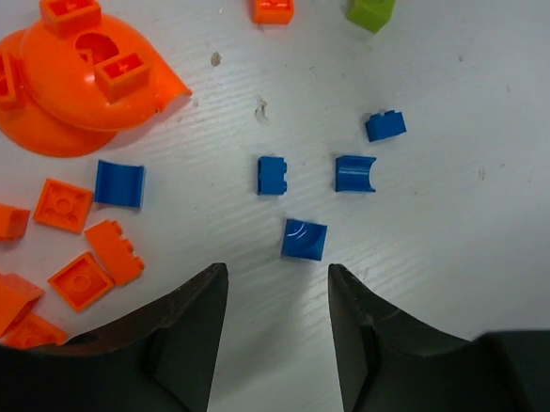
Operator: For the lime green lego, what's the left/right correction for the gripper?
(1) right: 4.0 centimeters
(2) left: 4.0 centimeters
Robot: 1
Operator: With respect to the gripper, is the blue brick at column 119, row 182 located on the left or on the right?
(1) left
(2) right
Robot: 1
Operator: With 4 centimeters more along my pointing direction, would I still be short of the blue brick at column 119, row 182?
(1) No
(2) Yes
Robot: 1
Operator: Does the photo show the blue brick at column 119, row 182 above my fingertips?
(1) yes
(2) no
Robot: 1
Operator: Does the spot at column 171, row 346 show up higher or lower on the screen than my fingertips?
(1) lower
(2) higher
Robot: 1
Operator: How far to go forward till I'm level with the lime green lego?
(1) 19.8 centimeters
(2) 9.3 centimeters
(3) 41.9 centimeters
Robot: 2
